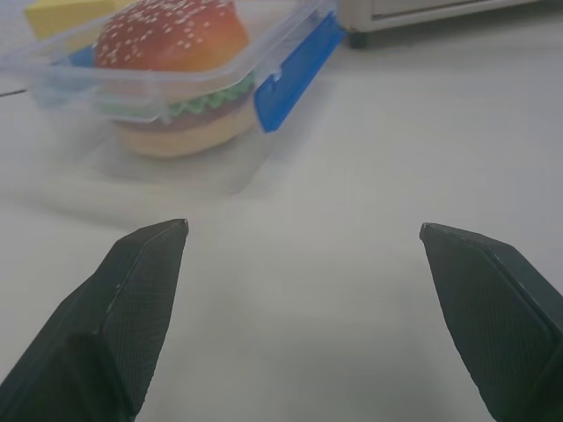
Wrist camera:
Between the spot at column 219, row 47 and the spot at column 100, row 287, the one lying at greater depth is the spot at column 219, row 47.
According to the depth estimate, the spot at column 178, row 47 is 0.178 m from the camera.
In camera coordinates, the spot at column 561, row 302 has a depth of 0.061 m.
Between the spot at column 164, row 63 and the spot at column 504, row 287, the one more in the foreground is the spot at column 504, row 287.
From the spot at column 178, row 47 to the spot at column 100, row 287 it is 0.154 m.
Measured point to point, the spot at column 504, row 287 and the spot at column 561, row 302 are 0.009 m apart.
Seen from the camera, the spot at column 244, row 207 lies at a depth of 0.182 m.
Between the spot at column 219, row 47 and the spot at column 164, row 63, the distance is 0.030 m.
